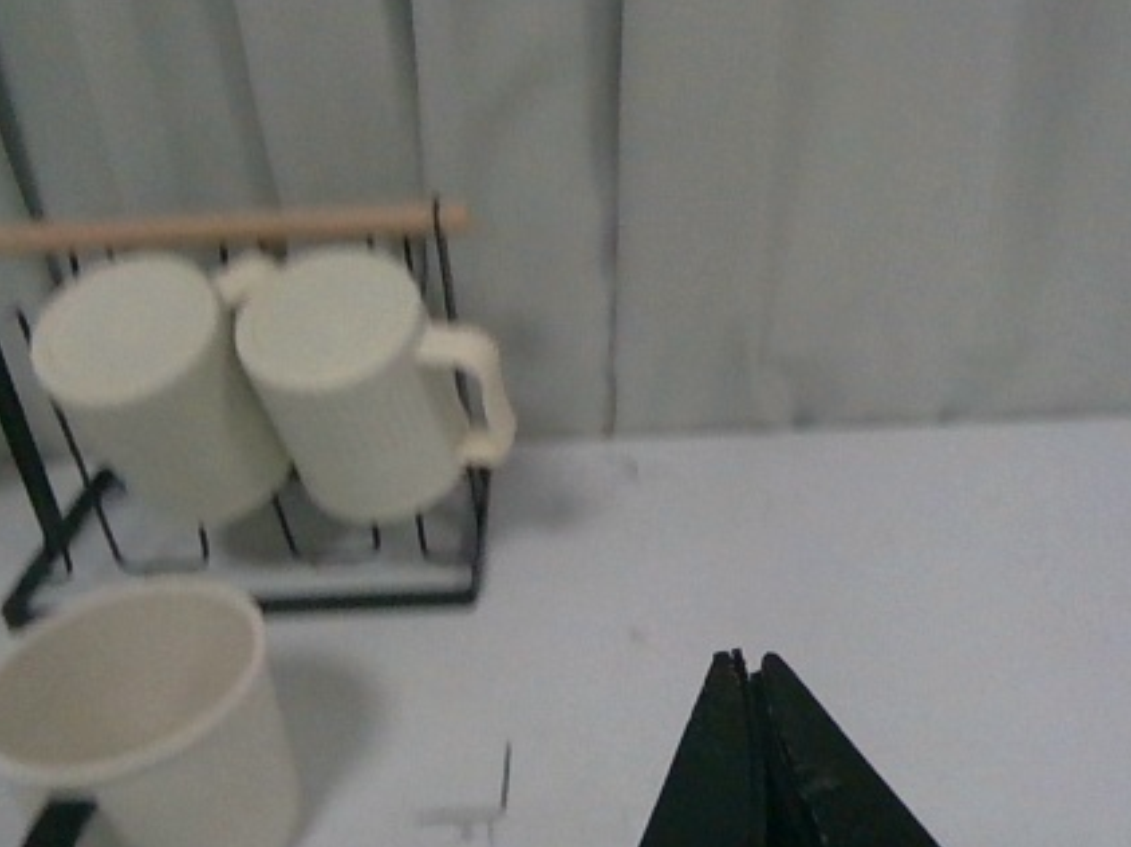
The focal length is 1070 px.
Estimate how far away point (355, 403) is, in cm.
41.3
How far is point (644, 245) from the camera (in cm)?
54.4
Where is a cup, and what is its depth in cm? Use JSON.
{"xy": [129, 727], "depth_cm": 40.7}
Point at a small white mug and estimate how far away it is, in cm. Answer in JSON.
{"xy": [352, 368], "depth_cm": 40.6}
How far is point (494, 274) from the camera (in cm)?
55.5
